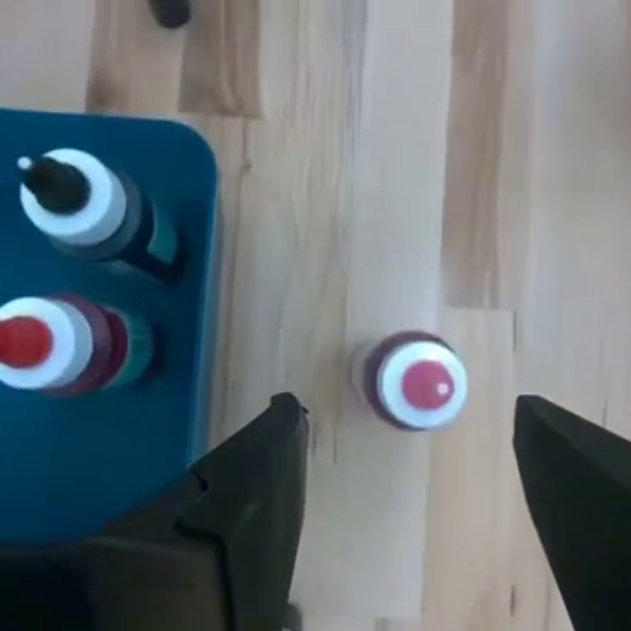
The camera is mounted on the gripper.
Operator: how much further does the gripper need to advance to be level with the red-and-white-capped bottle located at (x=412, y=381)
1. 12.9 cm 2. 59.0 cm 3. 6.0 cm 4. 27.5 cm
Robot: 3. 6.0 cm
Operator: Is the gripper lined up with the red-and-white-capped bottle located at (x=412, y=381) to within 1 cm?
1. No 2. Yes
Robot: 1. No
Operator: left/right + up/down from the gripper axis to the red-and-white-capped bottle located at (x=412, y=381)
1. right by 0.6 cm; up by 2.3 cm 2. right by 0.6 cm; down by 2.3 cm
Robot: 2. right by 0.6 cm; down by 2.3 cm
